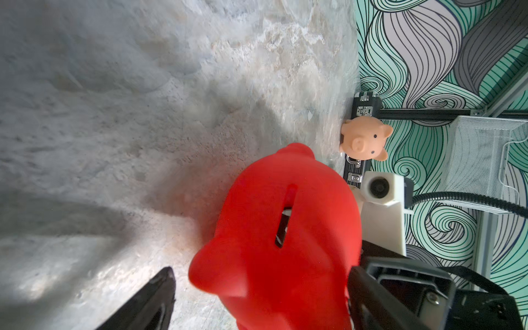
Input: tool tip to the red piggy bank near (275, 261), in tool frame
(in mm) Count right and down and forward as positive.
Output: [8, -9, 0]
